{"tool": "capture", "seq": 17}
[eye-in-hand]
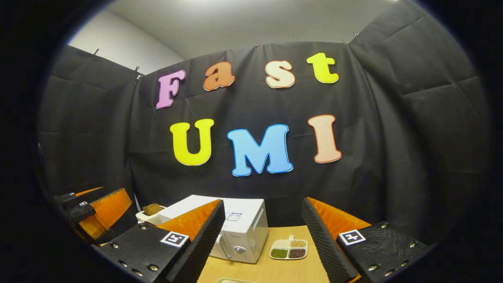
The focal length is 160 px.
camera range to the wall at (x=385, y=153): 58.3 cm
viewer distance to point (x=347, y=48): 77.3 cm
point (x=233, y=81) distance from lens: 90.9 cm
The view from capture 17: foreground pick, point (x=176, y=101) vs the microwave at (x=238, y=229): the microwave at (x=238, y=229)
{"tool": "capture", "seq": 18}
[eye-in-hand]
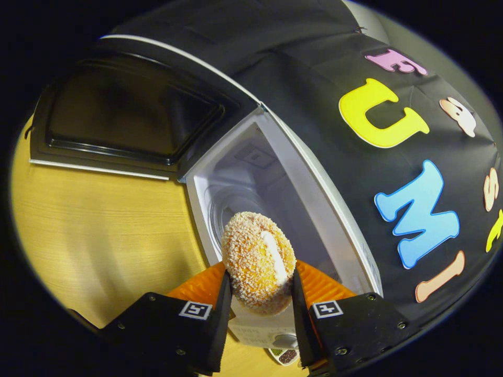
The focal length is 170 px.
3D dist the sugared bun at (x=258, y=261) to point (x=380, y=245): 53.8 cm
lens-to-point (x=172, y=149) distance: 25.5 cm
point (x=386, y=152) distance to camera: 40.2 cm
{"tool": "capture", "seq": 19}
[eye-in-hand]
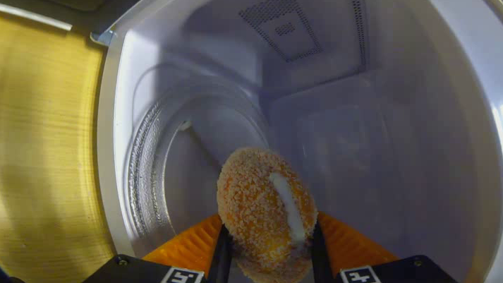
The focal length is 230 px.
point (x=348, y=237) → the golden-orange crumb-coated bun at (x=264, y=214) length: 4.5 cm
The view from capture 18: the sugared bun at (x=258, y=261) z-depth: 10.6 cm
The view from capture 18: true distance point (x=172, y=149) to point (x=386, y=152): 58.9 cm
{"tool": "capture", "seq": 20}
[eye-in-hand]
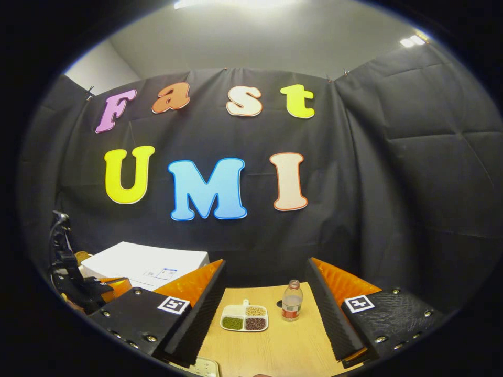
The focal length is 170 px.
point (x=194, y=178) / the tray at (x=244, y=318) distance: 71.4 cm
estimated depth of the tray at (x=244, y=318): 39.3 cm
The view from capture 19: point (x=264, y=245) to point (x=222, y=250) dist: 2.1 cm
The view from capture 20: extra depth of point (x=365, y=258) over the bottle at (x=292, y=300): 23.5 cm
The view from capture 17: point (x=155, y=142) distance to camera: 92.9 cm
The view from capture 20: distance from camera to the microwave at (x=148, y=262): 41.5 cm
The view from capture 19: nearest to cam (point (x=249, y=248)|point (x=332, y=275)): point (x=332, y=275)
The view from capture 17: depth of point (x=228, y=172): 86.1 cm
